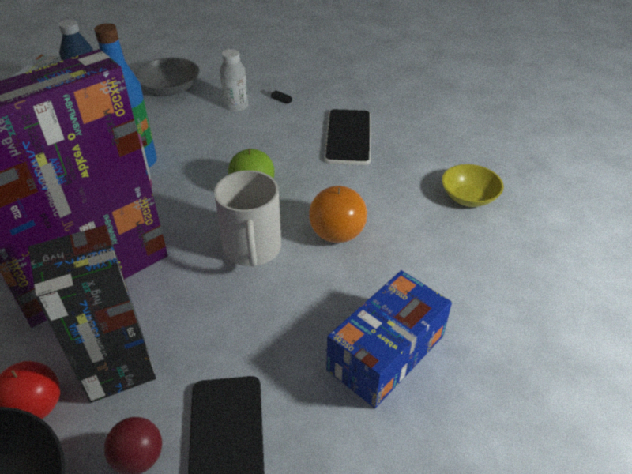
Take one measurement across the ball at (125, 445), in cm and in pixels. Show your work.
Physical span: about 5.4 cm
Edge pixels: (104, 445), (161, 445)
Span in the image = 161 - 104 = 57 px
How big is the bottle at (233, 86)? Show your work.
Physical span: about 11.0 cm
Edge pixels: (230, 49), (236, 110)
Span in the image = sqrt((236 - 230)^2 + (110 - 49)^2) = 61 px
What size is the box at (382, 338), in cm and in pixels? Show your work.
Physical span: about 14.9 cm
Edge pixels: (342, 381), (430, 288)
Span in the image = sqrt((430 - 342)^2 + (381 - 288)^2) = 128 px
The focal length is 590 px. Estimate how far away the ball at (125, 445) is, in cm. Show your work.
Distance from the camera = focal length * physical span / span in the image = 590 * 5.4 / 57 = 55.9 cm
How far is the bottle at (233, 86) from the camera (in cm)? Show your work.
Distance from the camera = focal length * physical span / span in the image = 590 * 11.0 / 61 = 106.4 cm
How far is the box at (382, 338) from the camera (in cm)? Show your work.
Distance from the camera = focal length * physical span / span in the image = 590 * 14.9 / 128 = 68.7 cm
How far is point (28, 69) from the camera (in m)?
1.071
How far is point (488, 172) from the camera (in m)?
0.927
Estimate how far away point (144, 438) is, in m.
0.580
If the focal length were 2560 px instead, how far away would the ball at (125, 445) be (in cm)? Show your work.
Distance from the camera = focal length * physical span / span in the image = 2560 * 5.4 / 57 = 242.5 cm
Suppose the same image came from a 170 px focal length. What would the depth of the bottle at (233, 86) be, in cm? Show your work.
Distance from the camera = focal length * physical span / span in the image = 170 * 11.0 / 61 = 30.7 cm
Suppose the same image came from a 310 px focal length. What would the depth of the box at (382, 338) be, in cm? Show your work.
Distance from the camera = focal length * physical span / span in the image = 310 * 14.9 / 128 = 36.1 cm
